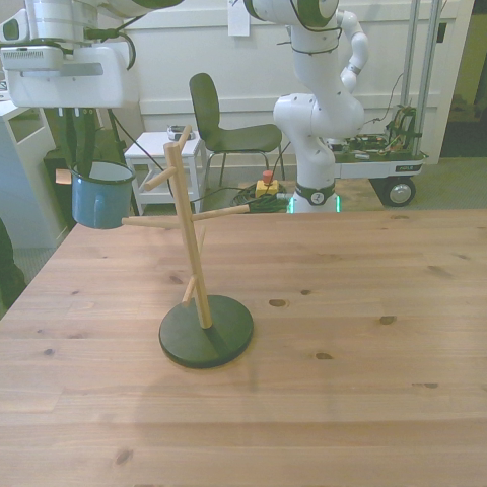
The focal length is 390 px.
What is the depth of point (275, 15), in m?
0.818
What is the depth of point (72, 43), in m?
0.507
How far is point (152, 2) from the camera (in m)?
0.496
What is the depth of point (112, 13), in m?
0.574
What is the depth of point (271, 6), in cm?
80.3
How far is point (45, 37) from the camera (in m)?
0.488
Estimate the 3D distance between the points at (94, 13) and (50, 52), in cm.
7.7
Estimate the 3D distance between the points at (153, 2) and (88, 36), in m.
0.095
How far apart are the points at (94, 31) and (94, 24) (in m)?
0.023
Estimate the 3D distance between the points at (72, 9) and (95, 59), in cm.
6.1
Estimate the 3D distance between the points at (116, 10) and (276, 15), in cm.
38.0
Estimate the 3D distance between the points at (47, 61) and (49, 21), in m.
0.061
